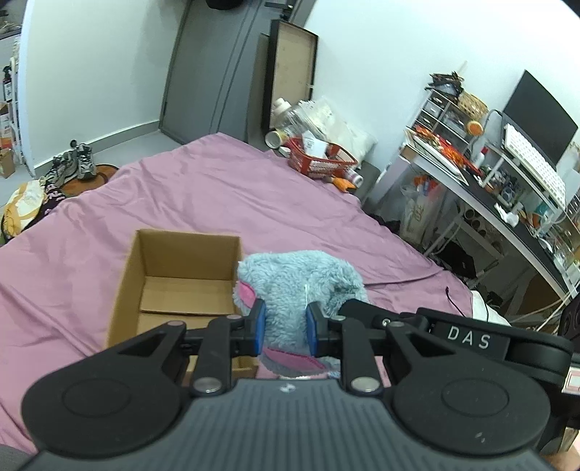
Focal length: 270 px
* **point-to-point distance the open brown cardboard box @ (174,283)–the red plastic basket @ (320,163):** 0.55 m.
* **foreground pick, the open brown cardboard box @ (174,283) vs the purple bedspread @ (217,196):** The open brown cardboard box.
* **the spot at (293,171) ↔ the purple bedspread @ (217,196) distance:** 0.25 m.
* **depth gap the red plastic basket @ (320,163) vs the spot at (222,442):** 0.73 m.
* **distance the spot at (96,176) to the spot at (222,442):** 1.46 m.
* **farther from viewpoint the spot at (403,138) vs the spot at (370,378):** The spot at (403,138).
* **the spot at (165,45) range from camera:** 1.16 m.
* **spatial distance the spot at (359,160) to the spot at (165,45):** 1.32 m.
